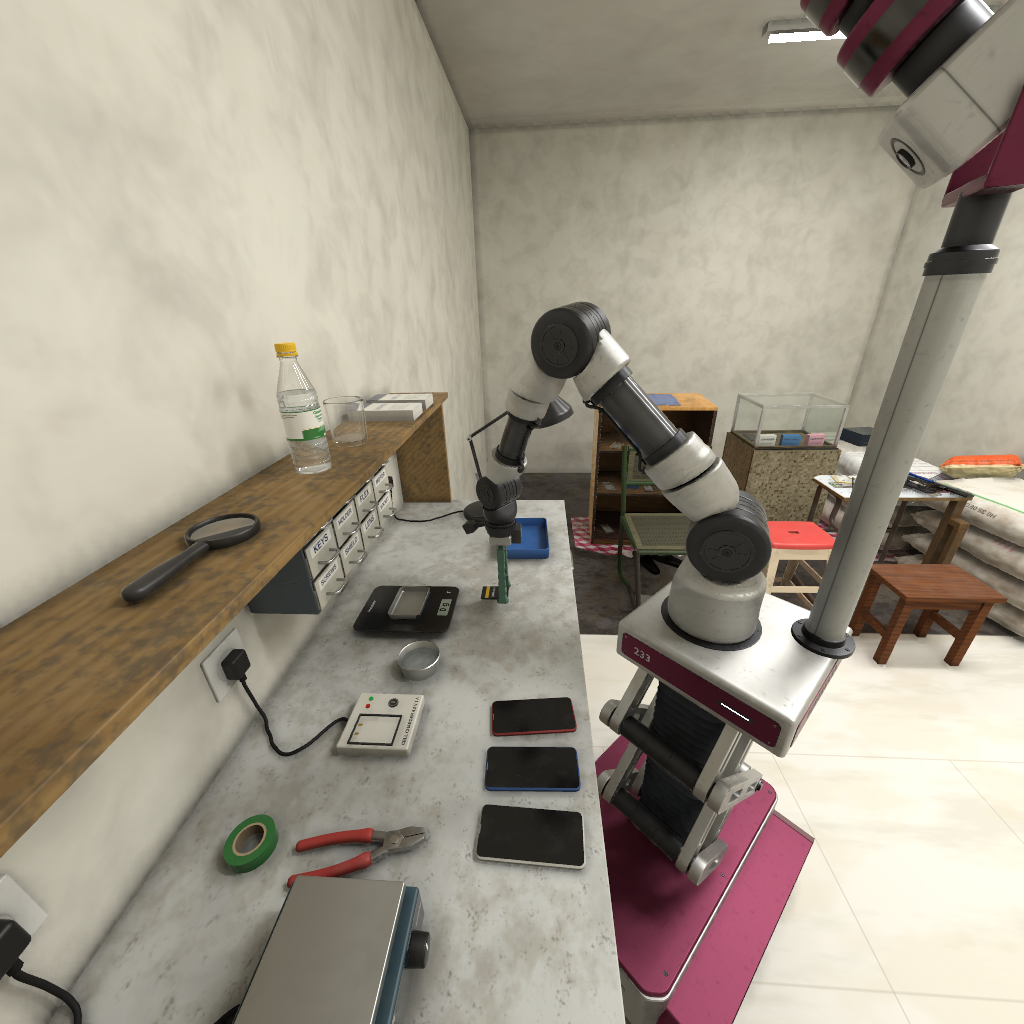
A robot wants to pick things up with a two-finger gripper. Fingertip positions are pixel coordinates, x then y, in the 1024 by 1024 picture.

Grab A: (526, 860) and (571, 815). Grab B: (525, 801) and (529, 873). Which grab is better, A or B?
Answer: B

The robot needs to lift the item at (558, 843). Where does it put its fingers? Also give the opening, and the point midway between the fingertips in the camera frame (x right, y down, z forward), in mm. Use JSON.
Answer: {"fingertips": [[522, 872], [540, 804]], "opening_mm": 89, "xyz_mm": [28, 446, 594]}

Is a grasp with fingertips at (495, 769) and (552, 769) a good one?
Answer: No

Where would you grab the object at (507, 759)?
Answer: [[531, 798], [532, 743]]

